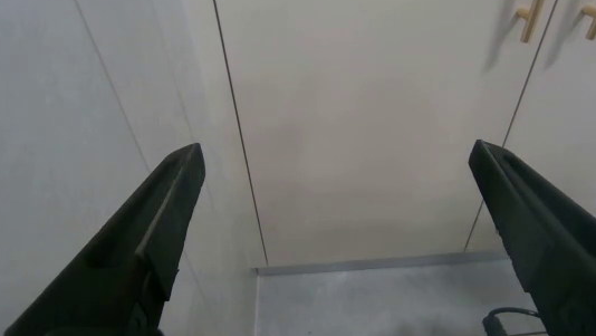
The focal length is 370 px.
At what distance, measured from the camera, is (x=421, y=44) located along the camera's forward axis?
415 mm

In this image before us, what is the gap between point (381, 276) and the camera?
2.524ft

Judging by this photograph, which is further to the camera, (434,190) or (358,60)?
(434,190)

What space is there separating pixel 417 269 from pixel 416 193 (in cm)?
26.4

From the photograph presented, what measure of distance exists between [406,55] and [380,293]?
51.5 centimetres

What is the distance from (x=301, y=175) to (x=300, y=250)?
0.649 ft

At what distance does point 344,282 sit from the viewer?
766 mm

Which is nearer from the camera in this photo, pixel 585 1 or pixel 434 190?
pixel 585 1

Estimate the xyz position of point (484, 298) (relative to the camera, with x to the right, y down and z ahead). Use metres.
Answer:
(0.386, 0.269, 0.721)

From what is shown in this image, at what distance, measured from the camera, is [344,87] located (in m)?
0.445

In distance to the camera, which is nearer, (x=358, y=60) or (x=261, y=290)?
(x=358, y=60)

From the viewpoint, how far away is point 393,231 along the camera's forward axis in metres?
0.657

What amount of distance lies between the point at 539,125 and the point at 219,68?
1.492 ft

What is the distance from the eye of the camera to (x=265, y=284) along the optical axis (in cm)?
77.1

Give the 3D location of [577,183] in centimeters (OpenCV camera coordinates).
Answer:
(48.4, 2.7, 59.8)

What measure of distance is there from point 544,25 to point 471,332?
0.558 metres

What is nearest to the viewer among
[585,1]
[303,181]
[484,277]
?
[585,1]

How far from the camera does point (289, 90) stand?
443 mm

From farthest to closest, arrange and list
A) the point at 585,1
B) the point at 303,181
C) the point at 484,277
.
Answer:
the point at 484,277
the point at 303,181
the point at 585,1

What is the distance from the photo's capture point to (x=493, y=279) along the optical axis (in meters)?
0.747

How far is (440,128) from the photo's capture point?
0.501 meters

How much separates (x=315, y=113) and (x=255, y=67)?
9.9cm

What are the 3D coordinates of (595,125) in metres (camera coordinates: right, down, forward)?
(0.444, -0.064, 0.515)
